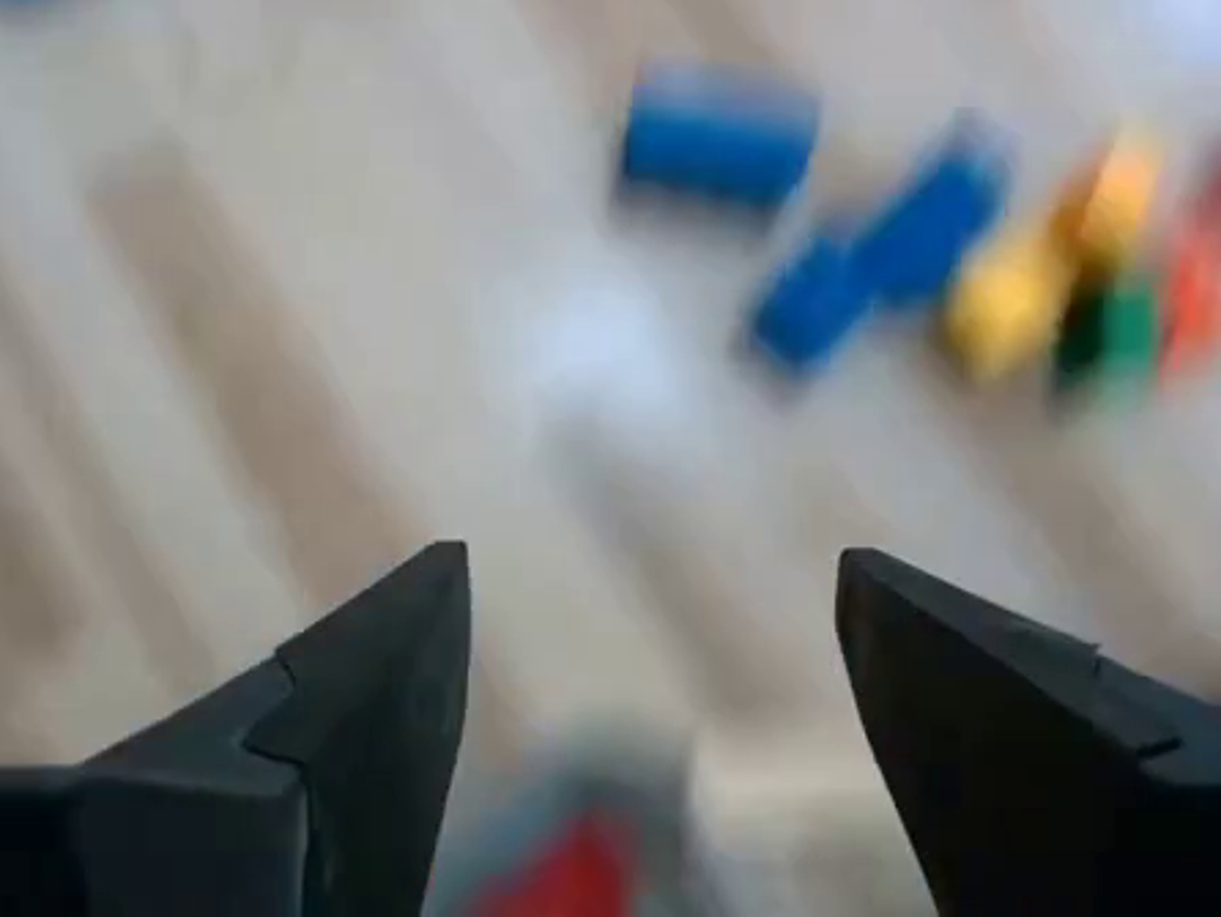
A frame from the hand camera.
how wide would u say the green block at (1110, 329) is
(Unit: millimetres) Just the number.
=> 36
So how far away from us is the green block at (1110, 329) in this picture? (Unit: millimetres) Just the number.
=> 320
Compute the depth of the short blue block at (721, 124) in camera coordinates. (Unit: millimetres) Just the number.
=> 309
